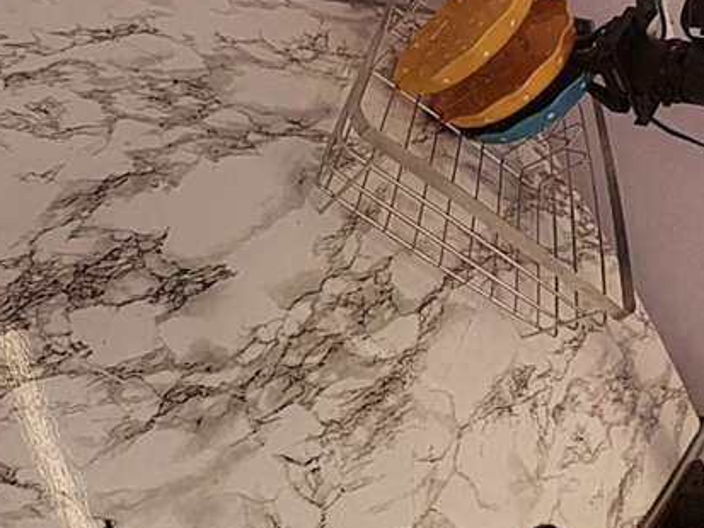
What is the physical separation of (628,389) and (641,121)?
0.306 metres

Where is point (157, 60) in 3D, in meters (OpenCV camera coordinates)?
(-0.169, -0.179, 0.464)

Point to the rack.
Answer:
(493,210)

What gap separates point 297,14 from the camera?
0.611m

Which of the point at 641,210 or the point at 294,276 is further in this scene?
the point at 641,210

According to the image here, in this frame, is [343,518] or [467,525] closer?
[343,518]

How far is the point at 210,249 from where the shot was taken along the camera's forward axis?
1.322ft

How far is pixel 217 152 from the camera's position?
44.9cm

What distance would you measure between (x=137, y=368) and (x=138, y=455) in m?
0.054

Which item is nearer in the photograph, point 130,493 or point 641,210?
point 130,493

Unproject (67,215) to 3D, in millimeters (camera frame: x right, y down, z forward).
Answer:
(-190, -33, 353)

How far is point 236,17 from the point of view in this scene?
0.550 m

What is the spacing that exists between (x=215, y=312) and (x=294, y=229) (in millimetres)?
105

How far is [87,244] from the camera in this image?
1.153ft

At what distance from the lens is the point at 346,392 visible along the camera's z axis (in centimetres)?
40.6

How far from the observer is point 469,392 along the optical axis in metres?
0.471

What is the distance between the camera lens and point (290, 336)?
404mm

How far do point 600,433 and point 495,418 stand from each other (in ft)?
0.526
